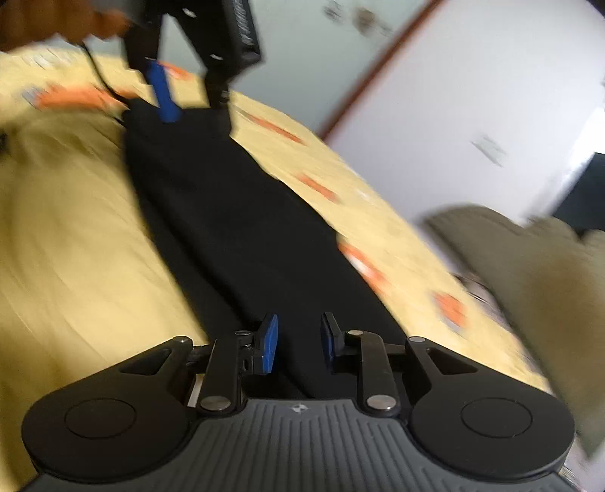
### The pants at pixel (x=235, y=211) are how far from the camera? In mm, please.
About 257 mm

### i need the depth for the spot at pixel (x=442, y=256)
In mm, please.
About 1318 mm

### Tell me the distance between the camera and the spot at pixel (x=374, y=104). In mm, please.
About 1427 mm

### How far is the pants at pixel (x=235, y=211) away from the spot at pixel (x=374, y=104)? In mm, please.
About 1508 mm

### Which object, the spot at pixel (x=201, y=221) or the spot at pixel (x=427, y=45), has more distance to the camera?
The spot at pixel (x=427, y=45)

